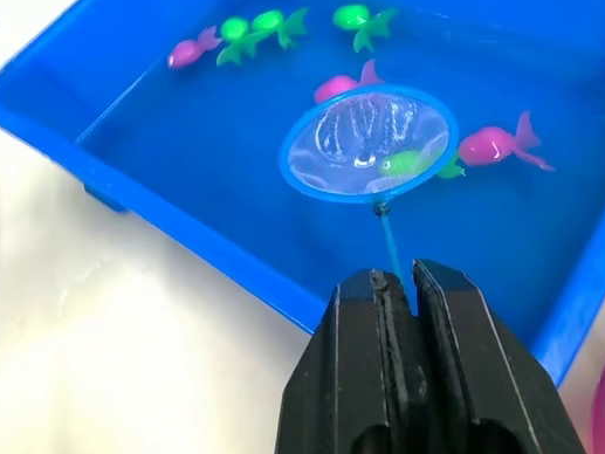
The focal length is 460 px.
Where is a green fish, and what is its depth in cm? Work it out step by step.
Location: (351, 18)
Endpoints: (338, 26), (389, 32)
Span in the image = √((389 − 338)² + (32 − 26)²) = 51 px
Real span ≈ 3.0 cm
Distance from the camera = focal length × real span ÷ span in the image = 460 × 3.0 ÷ 51 = 27.1 cm
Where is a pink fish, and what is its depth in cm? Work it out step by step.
Location: (187, 50)
Endpoints: (167, 62), (216, 37)
Span in the image = √((216 − 167)² + (62 − 37)²) = 55 px
Real span ≈ 3.5 cm
Distance from the camera = focal length × real span ÷ span in the image = 460 × 3.5 ÷ 55 = 29.3 cm
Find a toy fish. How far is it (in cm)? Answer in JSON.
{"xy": [242, 41], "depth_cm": 27.5}
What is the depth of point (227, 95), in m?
0.266
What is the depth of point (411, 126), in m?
0.194
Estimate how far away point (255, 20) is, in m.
0.278
